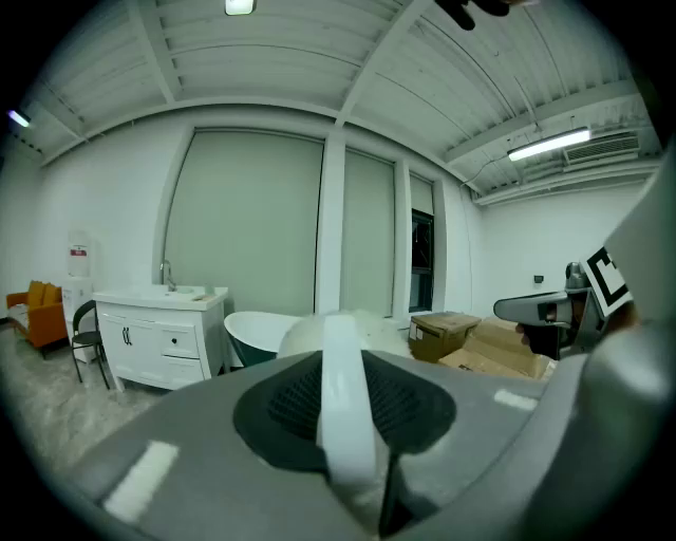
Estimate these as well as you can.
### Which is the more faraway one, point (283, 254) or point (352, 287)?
Point (352, 287) is further.

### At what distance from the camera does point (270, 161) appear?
Approximately 137 centimetres.

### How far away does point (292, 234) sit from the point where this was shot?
Somewhere near 148 centimetres.

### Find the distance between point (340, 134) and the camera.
Around 145 centimetres.

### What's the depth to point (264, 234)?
Close to 139 centimetres.

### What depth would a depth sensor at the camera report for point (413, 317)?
Around 153 centimetres.

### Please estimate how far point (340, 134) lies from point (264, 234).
~137 centimetres

